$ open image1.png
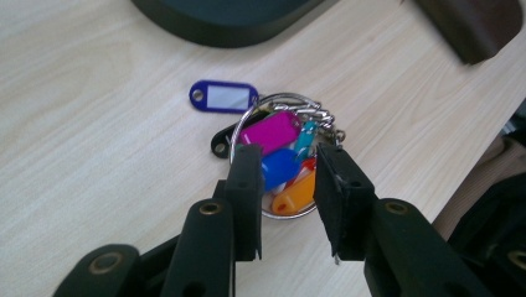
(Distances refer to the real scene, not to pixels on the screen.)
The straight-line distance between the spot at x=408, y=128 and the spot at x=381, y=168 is 1.9 inches.
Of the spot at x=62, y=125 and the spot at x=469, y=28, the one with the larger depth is the spot at x=469, y=28.
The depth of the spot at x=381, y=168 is 8.6 inches.
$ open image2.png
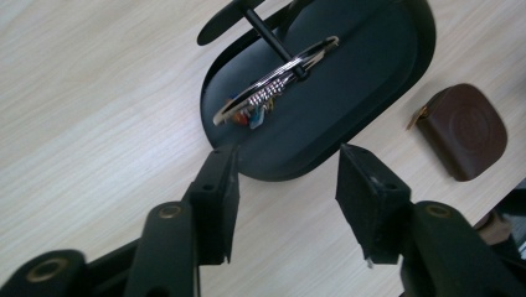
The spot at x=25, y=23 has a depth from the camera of 10.2 inches.
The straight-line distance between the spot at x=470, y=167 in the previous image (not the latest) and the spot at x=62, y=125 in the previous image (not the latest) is 12.8 inches.
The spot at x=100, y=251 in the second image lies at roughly 10.6 inches from the camera.
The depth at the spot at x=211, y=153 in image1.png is 7.2 inches.
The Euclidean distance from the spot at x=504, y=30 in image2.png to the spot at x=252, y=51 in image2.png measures 13.5 inches.
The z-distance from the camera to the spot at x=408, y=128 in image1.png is 9.2 inches.
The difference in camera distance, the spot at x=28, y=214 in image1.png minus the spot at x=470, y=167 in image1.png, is -3.7 inches.
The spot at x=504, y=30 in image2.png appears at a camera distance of 14.1 inches.
